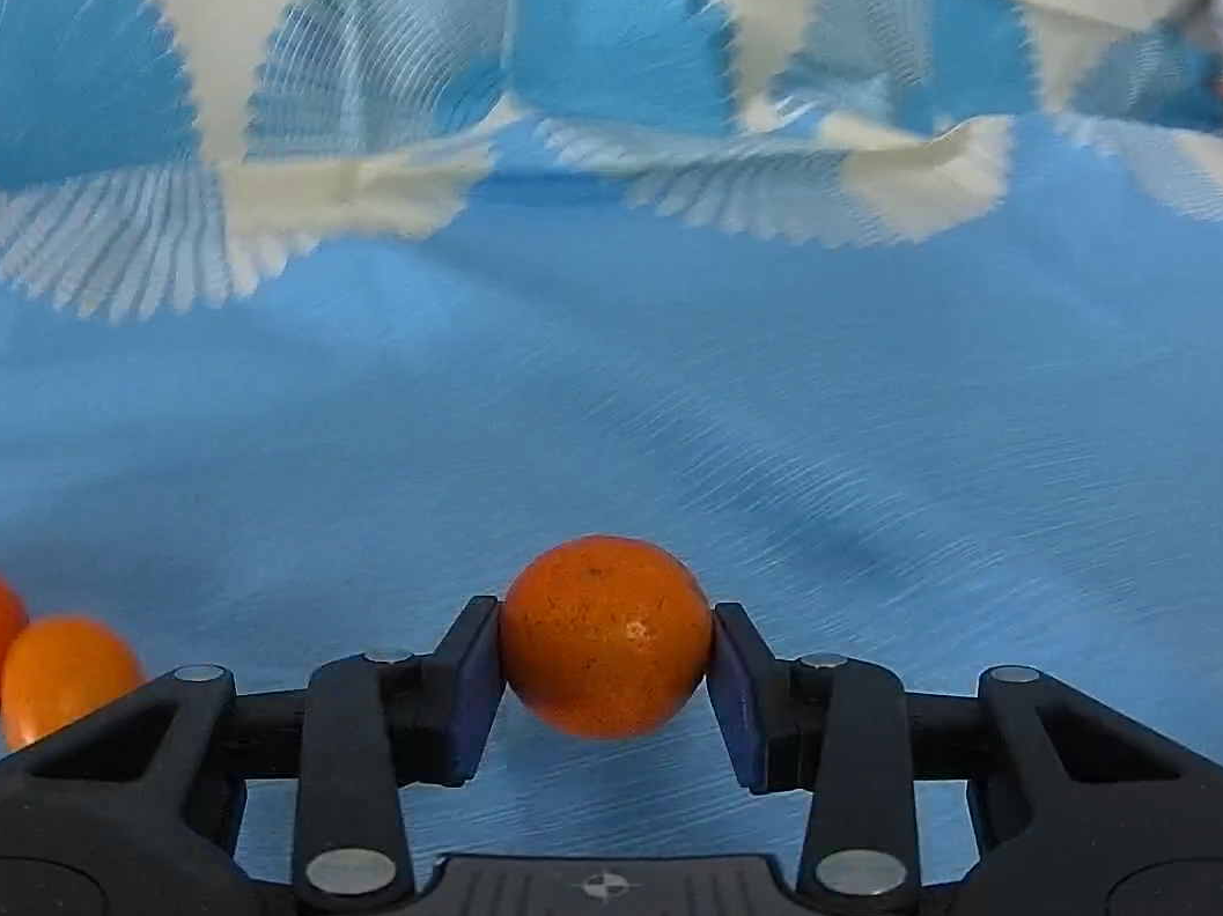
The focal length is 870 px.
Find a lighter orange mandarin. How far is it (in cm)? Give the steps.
Pixel: (608, 626)
Opposite edges: (605, 536), (605, 738)
Apparent size = 738 − 536 = 202 px
Actual size ≈ 3.0 cm
Depth = focal length × actual size / apparent size = 870 × 3.0 / 202 = 12.9 cm
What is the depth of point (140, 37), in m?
0.355
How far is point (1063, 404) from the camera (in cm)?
27.1
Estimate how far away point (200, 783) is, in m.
0.069
